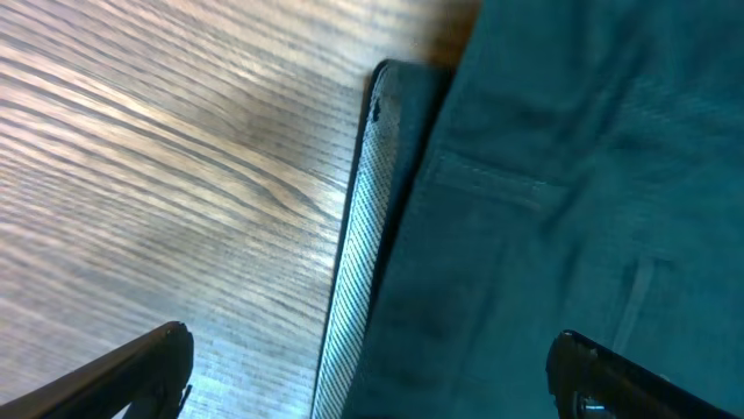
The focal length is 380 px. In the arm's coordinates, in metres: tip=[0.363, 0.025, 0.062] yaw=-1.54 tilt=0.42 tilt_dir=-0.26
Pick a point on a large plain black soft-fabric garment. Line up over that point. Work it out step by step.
Large plain black soft-fabric garment: pixel (570, 231)
Where the gripper would land: (349, 279)
Gap right in the image ~ 0.105 m
Gap up in the image ~ 0.021 m
Image right, in the arm's axes = (cos(yaw), sin(yaw)) = (cos(-1.54), sin(-1.54)) = (0.031, -1.000)
Image up, in the arm's axes = (-sin(yaw), cos(yaw)) = (1.000, 0.031)
Move = gap right * image right + gap up * image up = 0.105 * (0.031, -1.000) + 0.021 * (1.000, 0.031) = (0.024, -0.104) m
Target = tip + move = (0.363, 0.025) + (0.024, -0.104) = (0.387, -0.079) m
Length of the move = sqrt(0.024**2 + (-0.104)**2) = 0.107 m
Lined up before moving (within 0.02 m)? 0.107 >= 0.02, so no
